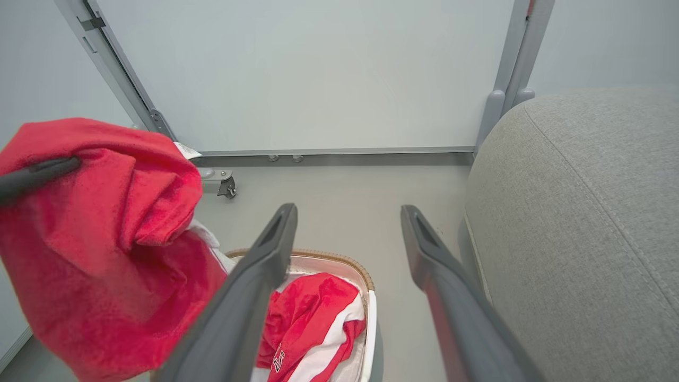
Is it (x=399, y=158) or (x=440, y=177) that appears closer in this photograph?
(x=440, y=177)

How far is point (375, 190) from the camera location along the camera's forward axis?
74.3cm

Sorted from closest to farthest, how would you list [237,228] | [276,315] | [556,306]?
[556,306] < [276,315] < [237,228]

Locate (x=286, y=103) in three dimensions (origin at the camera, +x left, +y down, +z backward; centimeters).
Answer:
(14.4, -23.5, -71.1)

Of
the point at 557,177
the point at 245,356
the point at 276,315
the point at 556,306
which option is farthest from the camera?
the point at 276,315

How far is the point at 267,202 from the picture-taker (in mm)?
760

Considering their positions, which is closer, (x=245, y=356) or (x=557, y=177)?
(x=245, y=356)

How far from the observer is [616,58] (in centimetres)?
52.8

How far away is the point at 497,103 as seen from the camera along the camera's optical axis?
0.62m

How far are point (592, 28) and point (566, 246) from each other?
0.56 m

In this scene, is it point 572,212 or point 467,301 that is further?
point 572,212

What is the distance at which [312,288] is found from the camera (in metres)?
0.40

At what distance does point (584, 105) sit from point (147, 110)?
1009 mm

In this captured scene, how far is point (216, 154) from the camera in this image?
0.87 meters

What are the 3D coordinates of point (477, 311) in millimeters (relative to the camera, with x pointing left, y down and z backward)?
(-34, 30, -63)

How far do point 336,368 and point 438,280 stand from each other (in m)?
0.36

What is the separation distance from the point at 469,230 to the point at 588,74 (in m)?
0.48

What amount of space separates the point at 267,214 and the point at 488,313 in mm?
706

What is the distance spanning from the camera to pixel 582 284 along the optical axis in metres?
0.21

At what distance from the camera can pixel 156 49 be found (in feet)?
2.15

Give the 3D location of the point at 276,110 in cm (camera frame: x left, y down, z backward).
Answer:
(17.6, -22.3, -72.8)

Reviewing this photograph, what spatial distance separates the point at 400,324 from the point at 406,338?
2.5cm

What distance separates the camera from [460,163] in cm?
78.7
